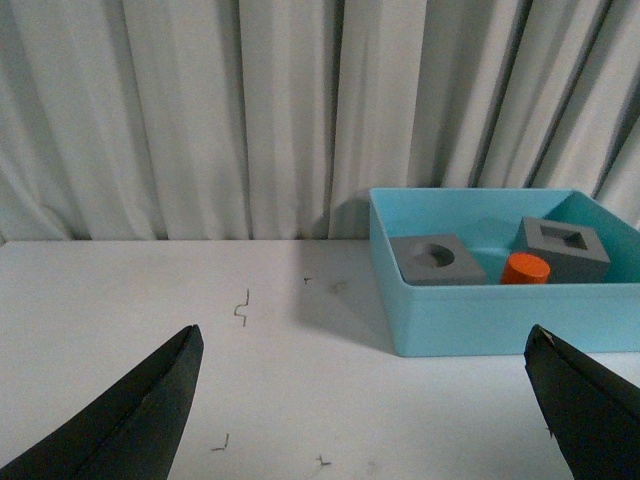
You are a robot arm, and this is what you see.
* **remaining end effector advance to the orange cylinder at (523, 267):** 293 mm.
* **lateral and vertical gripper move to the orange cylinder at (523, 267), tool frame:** Right: 219 mm / down: 173 mm.
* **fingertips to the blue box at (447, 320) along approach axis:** 233 mm.
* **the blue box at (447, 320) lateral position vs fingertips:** Right: 120 mm.
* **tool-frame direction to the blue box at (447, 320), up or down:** Down.
